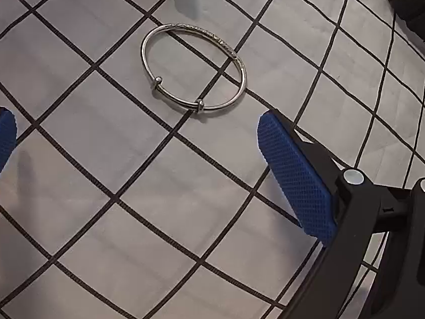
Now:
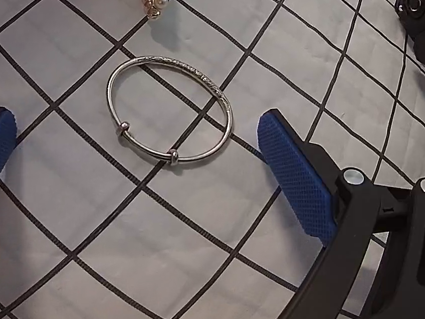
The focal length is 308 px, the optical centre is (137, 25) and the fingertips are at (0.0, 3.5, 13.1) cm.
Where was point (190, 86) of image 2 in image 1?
[210, 48]
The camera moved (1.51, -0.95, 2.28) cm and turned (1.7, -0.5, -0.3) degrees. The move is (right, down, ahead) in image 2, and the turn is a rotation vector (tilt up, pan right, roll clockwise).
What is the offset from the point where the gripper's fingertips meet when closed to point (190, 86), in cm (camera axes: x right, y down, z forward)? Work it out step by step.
Match in image 1: (210, 48)
Lens distortion: small
With the camera's turn undone = (210, 48) rotated by (-1.7, 0.5, 0.3) degrees = (213, 58)
Shift in y = 58 - 86 = -28 px
Pixels from centre = 58 - 25 = 33 px
Depth = (focal length × move down - pixels from centre × move ahead) / shift = (308 × (-0.95) - 33 × 2.28) / (-28) = (-292.6 - 75.24) / (-28) = -367.84 / (-28) = 13.1 cm
Right of the camera = (x - centre x) × depth / focal length = (190 - 137) × 13.1 / 308 = 2.3 cm
Down from the camera = (y - centre y) × depth / focal length = (86 - 25) × 13.1 / 308 = 2.6 cm
Offset = (right, down, depth) - fingertips = (2.3, 2.6, 13.1) - (0.0, 3.5, 13.1) = (2.3, -0.9, 0.0) cm
If I closed now, would that point be between the fingertips? maybe
